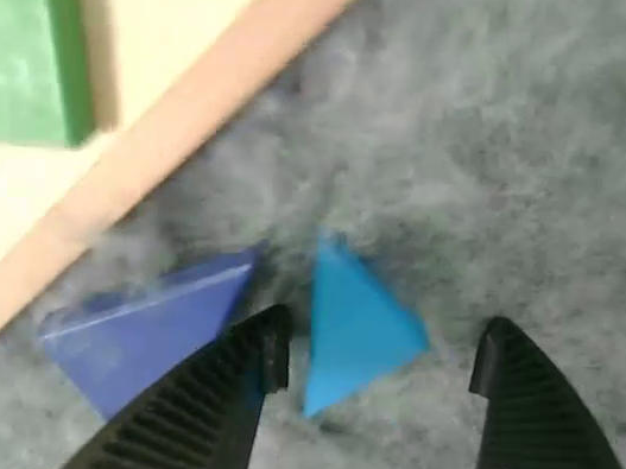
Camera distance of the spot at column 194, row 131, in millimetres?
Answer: 89 mm
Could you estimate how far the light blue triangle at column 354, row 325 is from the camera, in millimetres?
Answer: 109 mm
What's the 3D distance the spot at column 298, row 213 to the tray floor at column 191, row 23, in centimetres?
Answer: 3.9 cm
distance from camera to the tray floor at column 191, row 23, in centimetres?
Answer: 8.7 cm
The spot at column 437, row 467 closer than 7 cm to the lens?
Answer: no
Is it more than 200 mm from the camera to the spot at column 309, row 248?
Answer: no
